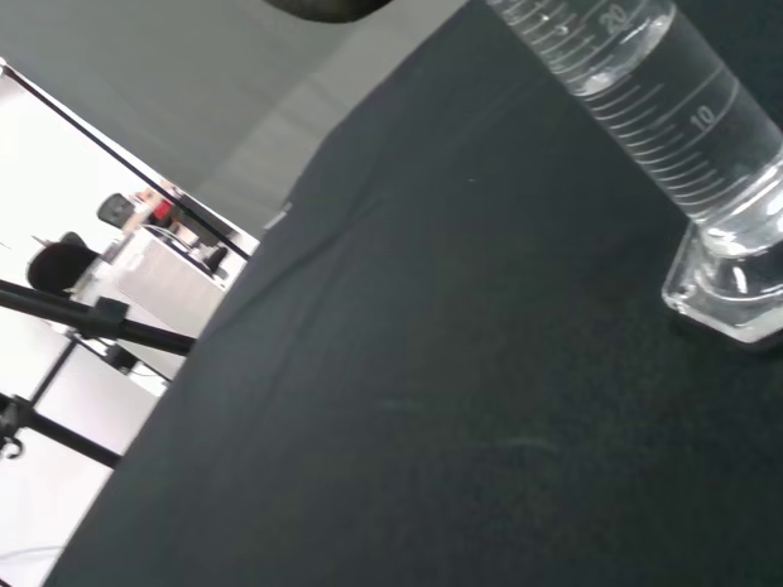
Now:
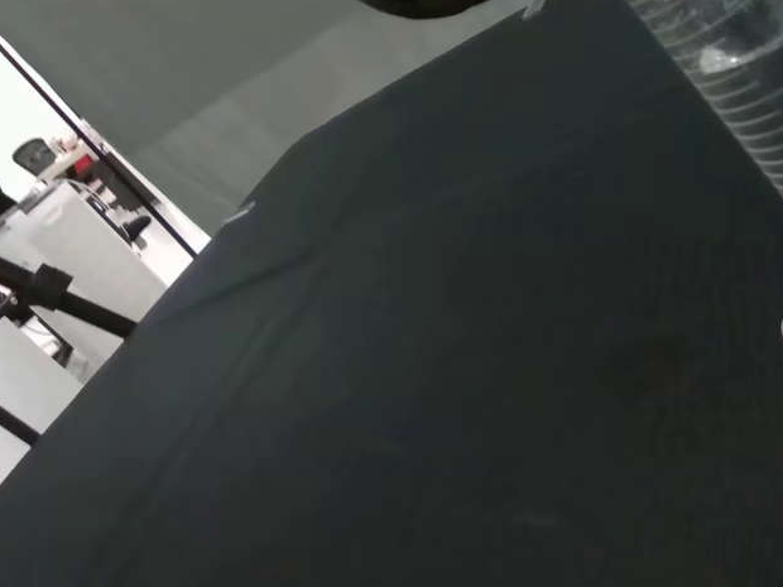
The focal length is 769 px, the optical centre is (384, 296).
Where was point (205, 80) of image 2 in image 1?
[248, 102]
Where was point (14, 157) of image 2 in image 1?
[98, 214]
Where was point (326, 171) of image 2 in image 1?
[352, 154]
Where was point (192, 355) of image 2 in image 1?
[241, 354]
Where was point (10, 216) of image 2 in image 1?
[96, 268]
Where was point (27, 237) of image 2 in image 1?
[114, 285]
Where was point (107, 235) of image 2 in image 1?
[188, 271]
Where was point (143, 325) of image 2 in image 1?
[202, 337]
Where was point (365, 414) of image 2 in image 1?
[385, 371]
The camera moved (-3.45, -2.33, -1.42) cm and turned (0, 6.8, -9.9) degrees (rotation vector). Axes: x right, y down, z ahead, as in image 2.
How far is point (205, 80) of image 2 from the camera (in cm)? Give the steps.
Match in image 1: (248, 102)
Lens distortion: small
Corrected for the turn = (248, 102) rotated by (0, -6.8, 9.9) degrees = (189, 68)
Parallax in x = 189 - 205 = -16 px
Pixels from centre = 189 - 384 = -195 px
Depth = (focal length · move right - pixels from centre · move ahead) / parallax = (769 · (-3.45) - (-195) · (-1.42)) / (-16) = (-2653.05 - 276.9) / (-16) = -2929.95 / (-16) = 183.1 cm
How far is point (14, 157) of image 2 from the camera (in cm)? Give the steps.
Match in image 1: (98, 214)
Lens distortion: small
Corrected for the turn = (98, 214) rotated by (0, -6.8, 9.9) degrees = (9, 151)
Parallax in y = 151 - 157 = -6 px, too small to triangulate
Depth by eye ≈ 491.3 cm
